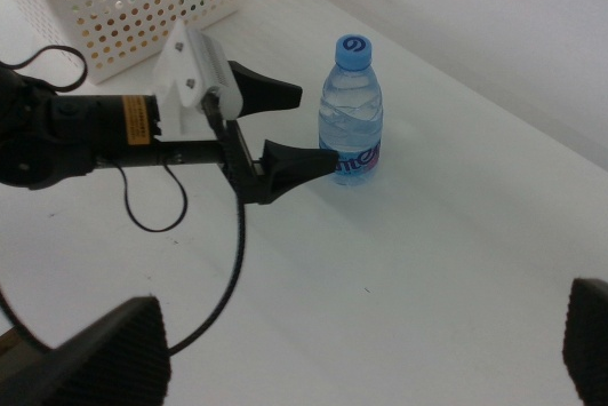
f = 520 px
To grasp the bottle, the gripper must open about 6.1 cm.
